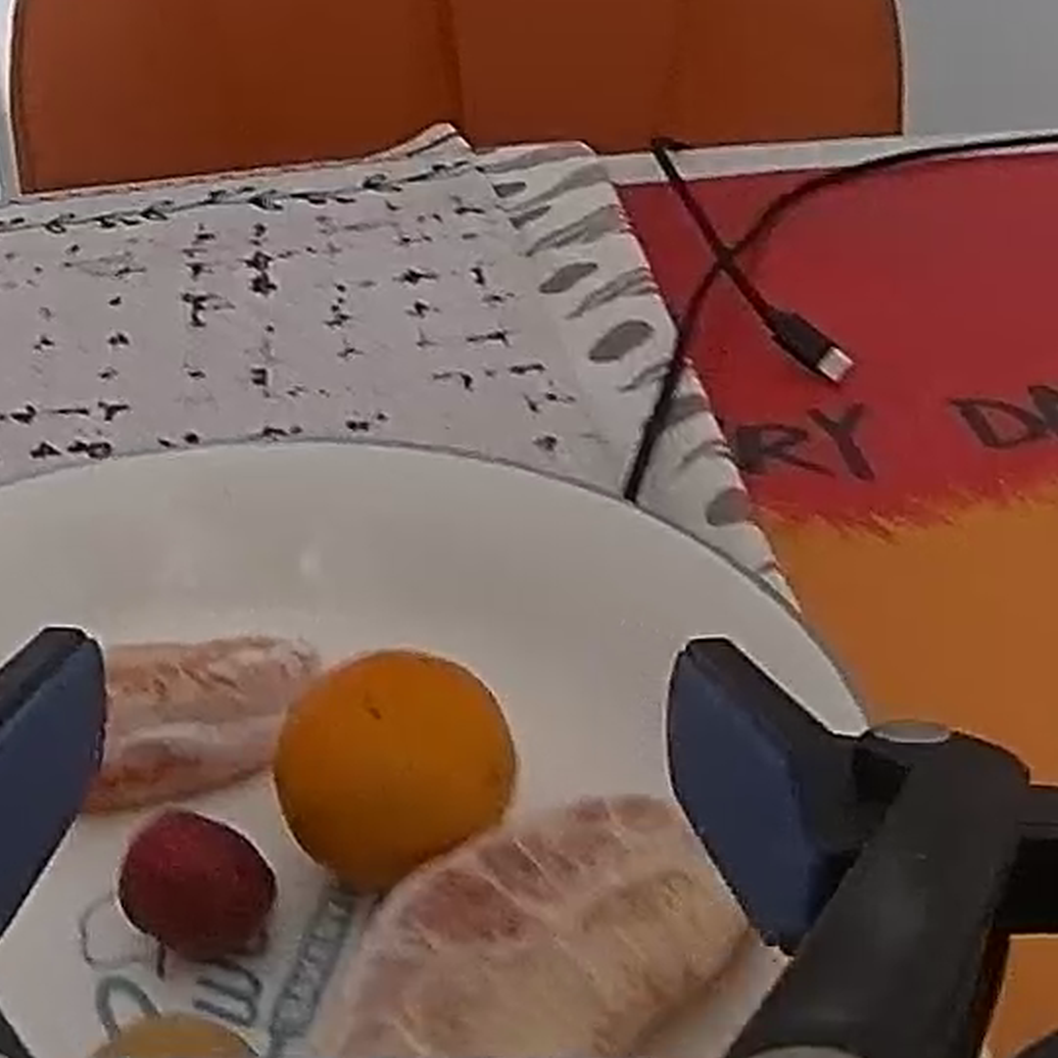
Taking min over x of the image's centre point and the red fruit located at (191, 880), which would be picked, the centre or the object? The object.
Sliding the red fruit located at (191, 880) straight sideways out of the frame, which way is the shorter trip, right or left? Left.
